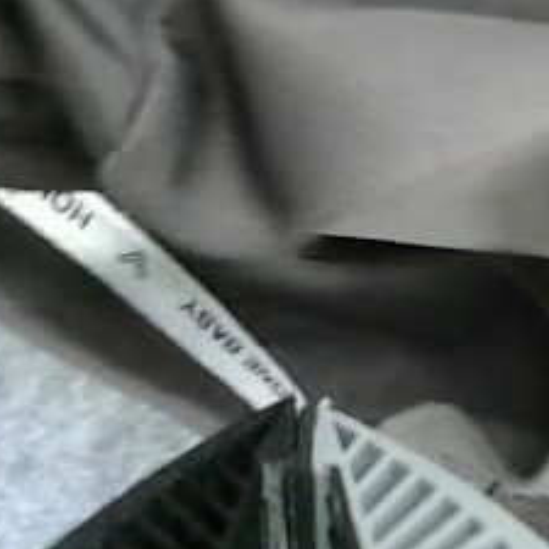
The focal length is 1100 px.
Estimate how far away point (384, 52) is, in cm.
12.2
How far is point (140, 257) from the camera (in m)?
0.17
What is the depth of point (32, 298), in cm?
17.2
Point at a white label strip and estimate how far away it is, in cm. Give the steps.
Position in the image: (150, 291)
Edges: (133, 312), (174, 260)
Span in the image = sqrt((174 - 133)^2 + (312 - 260)^2) = 66 px
Physical span ≈ 1.1 cm
Distance from the camera = focal length * physical span / span in the image = 1100 * 1.1 / 66 = 18.3 cm
